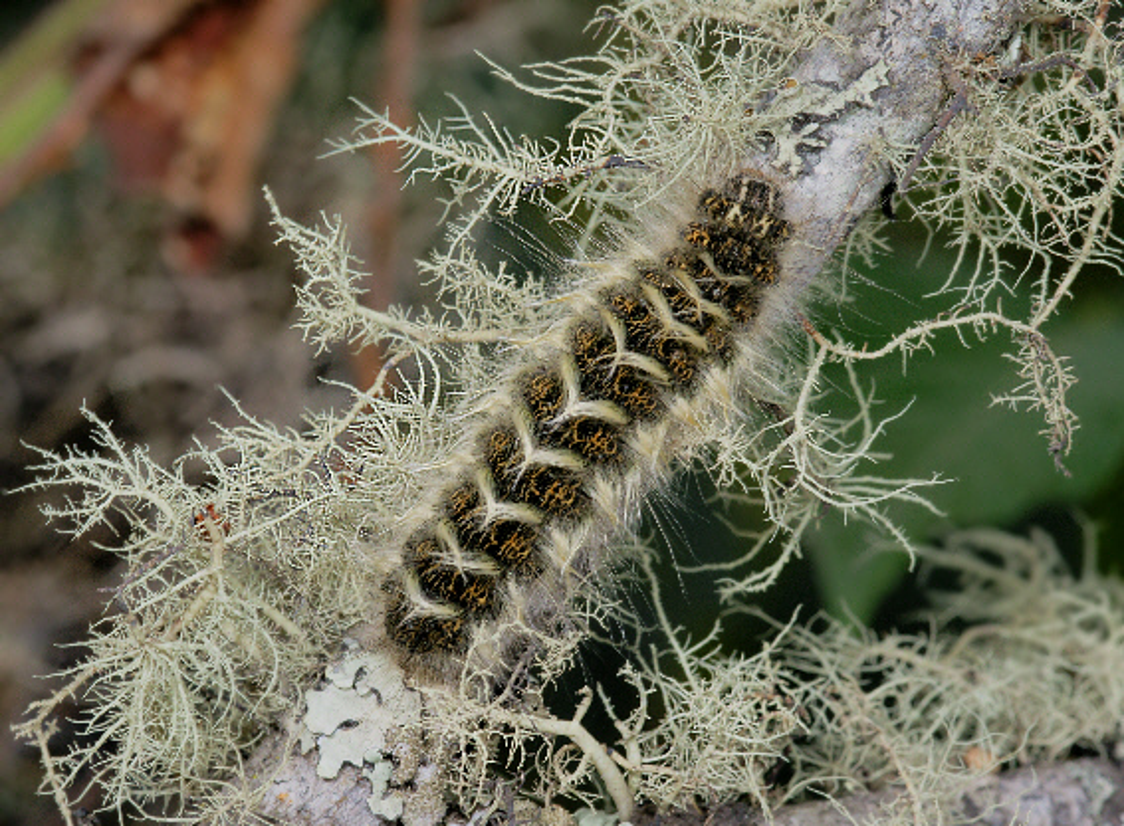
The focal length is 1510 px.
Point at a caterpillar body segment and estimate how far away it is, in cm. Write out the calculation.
Position in the image: (583, 426)
Edges: (405, 652), (774, 189)
Apparent span = sqrt((774 - 405)**2 + (652 - 189)**2) = 592 px
True span ~ 5.8 cm
Distance = focal length * true span / apparent span = 1510 * 5.8 / 592 = 14.8 cm
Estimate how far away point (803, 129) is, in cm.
15.1
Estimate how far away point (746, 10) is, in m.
0.161
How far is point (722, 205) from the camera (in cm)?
15.0
